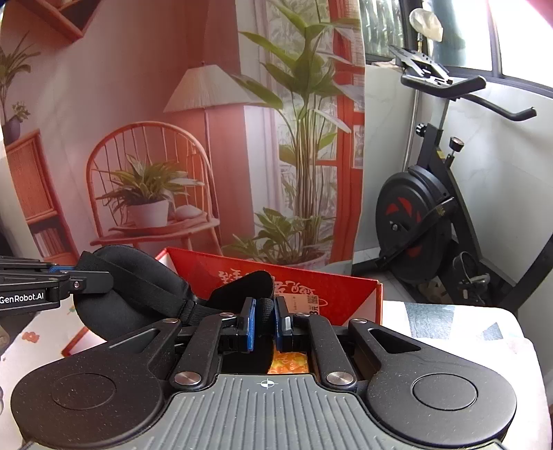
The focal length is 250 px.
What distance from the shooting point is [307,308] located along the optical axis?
1.102 ft

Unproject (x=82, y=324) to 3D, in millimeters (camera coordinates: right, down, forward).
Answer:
(-366, 166, 408)

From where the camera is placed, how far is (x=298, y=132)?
0.730 meters

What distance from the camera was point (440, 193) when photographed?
75.1 cm

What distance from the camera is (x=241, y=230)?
872 mm

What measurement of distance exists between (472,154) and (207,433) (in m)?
1.248

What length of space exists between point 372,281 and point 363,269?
1.030m

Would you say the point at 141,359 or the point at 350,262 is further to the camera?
the point at 350,262

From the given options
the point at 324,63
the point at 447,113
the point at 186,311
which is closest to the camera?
the point at 186,311

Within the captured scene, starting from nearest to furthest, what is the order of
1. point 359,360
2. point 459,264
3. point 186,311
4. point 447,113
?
point 359,360
point 186,311
point 459,264
point 447,113

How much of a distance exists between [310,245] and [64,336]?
820 millimetres

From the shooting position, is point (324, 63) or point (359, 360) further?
point (324, 63)

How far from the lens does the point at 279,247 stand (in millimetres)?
919

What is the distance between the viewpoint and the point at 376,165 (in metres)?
1.163

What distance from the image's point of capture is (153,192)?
746 millimetres

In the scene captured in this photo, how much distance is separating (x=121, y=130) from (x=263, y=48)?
474mm

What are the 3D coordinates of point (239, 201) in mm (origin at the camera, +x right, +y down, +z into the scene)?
(-79, -129, 818)

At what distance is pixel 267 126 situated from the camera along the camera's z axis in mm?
708

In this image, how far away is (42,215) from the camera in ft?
2.200

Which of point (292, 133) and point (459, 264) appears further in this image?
point (292, 133)

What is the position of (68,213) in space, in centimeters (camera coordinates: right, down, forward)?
(-67.4, -9.7, 70.1)

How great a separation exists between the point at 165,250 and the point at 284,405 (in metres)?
0.369

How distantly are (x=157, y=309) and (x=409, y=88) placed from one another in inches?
55.66
